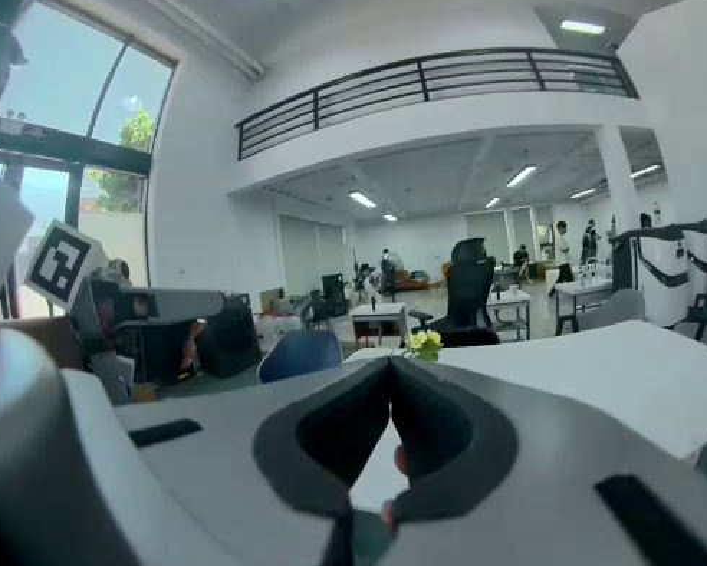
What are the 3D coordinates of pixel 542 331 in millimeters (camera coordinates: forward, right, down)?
(2240, 2471, 738)

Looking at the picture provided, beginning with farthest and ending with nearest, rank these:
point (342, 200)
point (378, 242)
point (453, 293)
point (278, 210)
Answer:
point (378, 242)
point (342, 200)
point (278, 210)
point (453, 293)

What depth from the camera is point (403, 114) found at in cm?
190.5

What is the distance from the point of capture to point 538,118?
1.351m

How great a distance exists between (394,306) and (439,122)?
2.161 meters

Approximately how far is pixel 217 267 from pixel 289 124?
2.343m

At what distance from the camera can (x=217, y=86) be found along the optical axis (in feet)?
8.123

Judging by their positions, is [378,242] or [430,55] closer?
[430,55]

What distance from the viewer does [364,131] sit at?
83.13 inches

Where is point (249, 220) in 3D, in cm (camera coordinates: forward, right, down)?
(353.6, -181.4, -102.3)

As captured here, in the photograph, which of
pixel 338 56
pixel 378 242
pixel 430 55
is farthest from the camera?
pixel 378 242

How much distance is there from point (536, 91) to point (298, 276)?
16.953 feet

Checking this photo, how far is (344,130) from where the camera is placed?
2195mm

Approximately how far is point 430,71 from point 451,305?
9.300ft

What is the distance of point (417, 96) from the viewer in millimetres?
1970

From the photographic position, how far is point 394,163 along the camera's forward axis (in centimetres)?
297.5

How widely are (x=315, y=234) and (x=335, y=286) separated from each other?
56.31 inches

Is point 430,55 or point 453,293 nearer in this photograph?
point 453,293

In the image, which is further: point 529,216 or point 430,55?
point 529,216

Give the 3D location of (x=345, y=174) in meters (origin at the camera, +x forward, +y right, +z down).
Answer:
(3.371, -0.175, -1.806)

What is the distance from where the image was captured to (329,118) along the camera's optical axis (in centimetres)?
244.1

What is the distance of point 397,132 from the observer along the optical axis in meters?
1.978

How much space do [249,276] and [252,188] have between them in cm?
141.9
